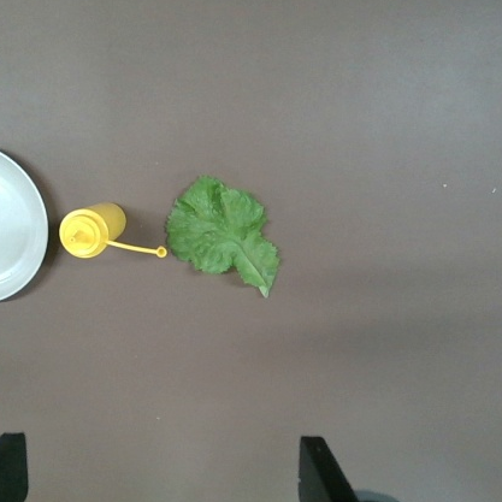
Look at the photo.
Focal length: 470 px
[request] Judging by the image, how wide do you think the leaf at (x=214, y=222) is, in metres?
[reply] 0.141 meters.
